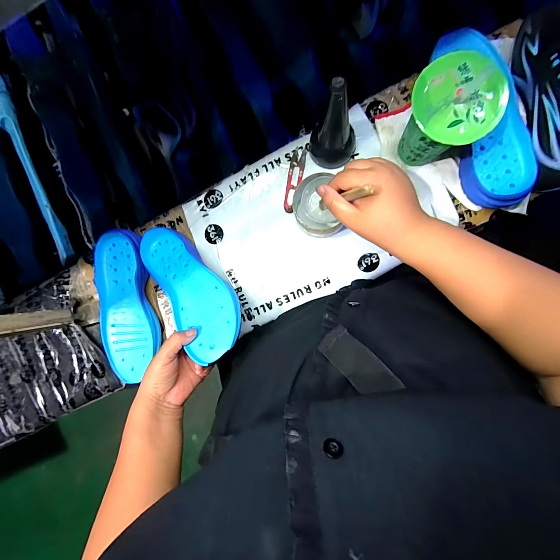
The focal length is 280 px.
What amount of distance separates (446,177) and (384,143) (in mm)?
105

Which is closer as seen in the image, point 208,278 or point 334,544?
point 334,544

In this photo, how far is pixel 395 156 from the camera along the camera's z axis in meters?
0.434

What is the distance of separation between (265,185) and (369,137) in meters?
0.177

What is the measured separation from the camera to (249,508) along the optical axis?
161mm

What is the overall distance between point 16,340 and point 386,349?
63.6cm

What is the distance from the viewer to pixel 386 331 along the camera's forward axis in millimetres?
286

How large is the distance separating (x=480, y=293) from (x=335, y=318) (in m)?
0.140

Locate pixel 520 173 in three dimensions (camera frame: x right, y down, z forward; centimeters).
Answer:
(32.9, -14.6, 39.3)

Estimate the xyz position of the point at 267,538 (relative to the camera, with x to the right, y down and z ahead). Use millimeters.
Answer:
(-7, 137, 149)

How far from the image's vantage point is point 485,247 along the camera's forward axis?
0.917 ft

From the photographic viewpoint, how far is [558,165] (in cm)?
36.7

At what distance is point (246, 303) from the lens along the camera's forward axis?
0.464m

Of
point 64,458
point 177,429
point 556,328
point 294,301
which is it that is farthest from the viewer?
point 64,458

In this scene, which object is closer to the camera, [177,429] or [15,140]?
[177,429]

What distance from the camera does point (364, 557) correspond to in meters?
0.145

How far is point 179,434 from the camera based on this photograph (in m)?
0.373

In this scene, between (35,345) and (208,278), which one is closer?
(208,278)

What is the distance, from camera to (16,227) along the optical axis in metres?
0.593

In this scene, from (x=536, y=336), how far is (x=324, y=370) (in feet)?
0.613

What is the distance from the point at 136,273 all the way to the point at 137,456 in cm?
26.2

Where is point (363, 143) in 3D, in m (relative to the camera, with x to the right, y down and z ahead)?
(0.130, -0.215, 0.446)

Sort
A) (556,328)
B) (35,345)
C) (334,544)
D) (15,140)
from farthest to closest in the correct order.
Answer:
(15,140) > (35,345) > (556,328) > (334,544)
